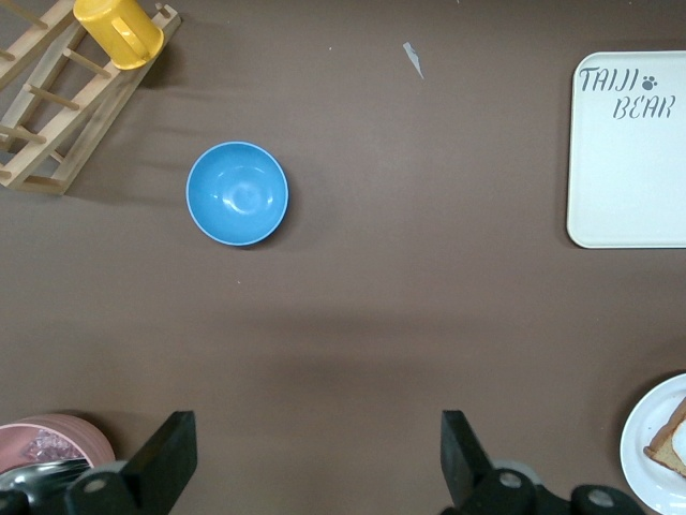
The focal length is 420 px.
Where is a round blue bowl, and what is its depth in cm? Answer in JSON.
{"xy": [237, 187], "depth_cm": 57.8}
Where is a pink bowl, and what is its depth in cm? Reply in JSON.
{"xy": [87, 439], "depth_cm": 56.8}
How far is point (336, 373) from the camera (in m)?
0.614
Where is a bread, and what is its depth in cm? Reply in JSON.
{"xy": [666, 450], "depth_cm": 58.8}
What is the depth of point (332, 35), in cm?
57.0
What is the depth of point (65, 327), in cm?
61.8
